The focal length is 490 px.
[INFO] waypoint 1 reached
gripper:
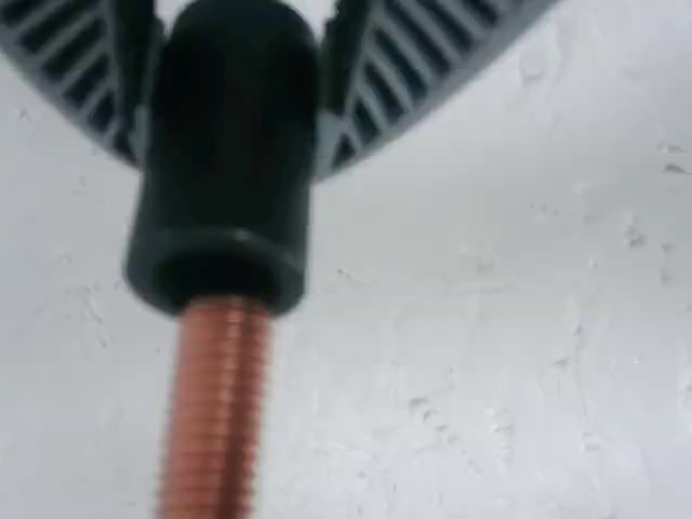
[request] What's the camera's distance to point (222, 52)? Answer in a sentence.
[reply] It's about 10.6 cm away.
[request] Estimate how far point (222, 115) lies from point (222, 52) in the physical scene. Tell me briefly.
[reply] 1.6 cm or so.
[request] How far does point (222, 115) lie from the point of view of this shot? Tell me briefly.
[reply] Roughly 10.1 cm.
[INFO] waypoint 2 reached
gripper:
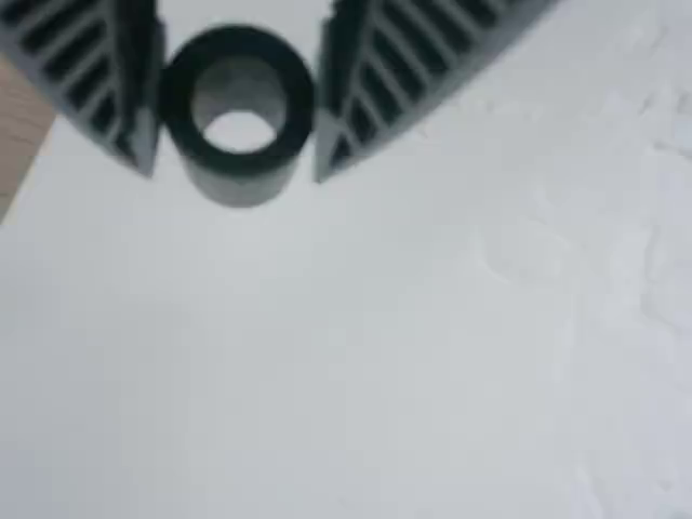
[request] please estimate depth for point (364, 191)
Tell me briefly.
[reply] 20.1 cm from the camera.
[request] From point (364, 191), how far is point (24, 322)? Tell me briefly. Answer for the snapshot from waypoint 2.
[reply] Just about 14.7 cm.
